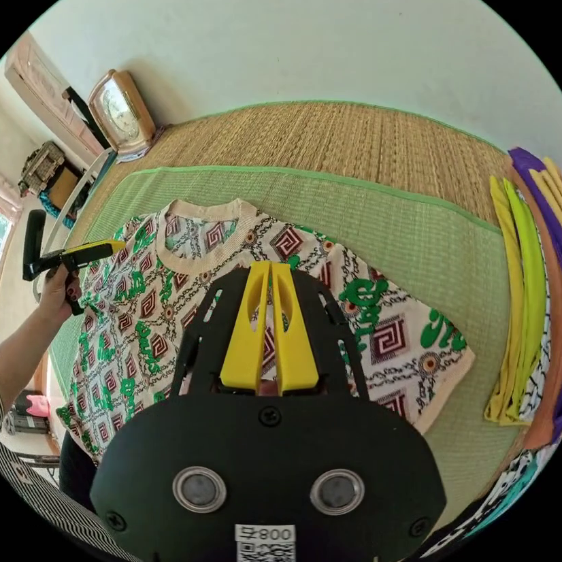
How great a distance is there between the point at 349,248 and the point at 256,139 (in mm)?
312

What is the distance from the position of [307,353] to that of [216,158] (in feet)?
1.402

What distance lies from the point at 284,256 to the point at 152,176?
47.3cm

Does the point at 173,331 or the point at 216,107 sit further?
the point at 216,107

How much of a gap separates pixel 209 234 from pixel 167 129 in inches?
25.87

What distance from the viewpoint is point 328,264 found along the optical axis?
21.9cm

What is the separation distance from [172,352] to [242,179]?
30.4 cm

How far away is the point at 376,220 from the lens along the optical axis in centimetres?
22.4

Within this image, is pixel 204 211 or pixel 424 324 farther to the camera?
pixel 204 211

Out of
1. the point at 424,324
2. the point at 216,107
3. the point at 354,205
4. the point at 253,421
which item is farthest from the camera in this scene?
the point at 216,107

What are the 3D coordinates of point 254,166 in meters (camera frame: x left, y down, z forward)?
(0.046, -0.206, 0.305)

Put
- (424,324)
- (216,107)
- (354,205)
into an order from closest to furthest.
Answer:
(424,324)
(354,205)
(216,107)

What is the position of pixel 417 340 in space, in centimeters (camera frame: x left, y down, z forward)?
(-14.4, 6.4, 16.8)

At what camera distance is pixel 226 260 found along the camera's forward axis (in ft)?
0.843

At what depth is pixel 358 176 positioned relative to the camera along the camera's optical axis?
0.820 feet

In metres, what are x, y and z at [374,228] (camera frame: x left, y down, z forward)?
(-0.119, -0.064, 0.221)

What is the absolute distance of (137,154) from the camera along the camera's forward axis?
20.20 inches

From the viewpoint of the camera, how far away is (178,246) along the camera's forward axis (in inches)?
11.50

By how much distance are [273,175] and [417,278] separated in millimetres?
258

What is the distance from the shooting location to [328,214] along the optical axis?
242 millimetres

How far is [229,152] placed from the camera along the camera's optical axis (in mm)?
342

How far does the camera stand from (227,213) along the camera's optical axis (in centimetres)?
28.3
